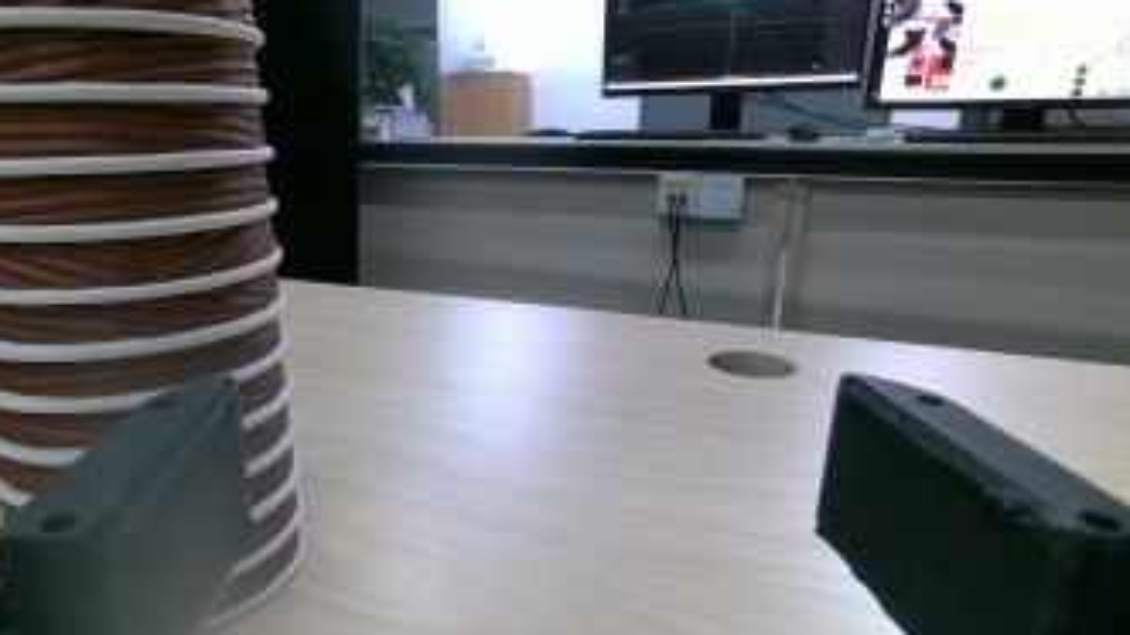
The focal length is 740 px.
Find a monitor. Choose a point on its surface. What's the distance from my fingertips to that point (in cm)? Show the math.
Where the fingertips would meet: at (528, 411), depth ≈ 11.2 cm
Monitor: at (728, 29), depth ≈ 169.3 cm
Forward = object depth - fingertip depth = 169.3 - 11.2 = 158.1 cm
Right of the fingertips ≈ 58.4 cm
Down from the fingertips ≈ -78.3 cm
Total distance = √(forward² + right² + down²) = √(158.1² + 58.4² + (-78.3)²) = 185.8 cm
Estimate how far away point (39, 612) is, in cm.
6.5
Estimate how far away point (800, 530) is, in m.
0.256
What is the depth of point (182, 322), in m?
0.185
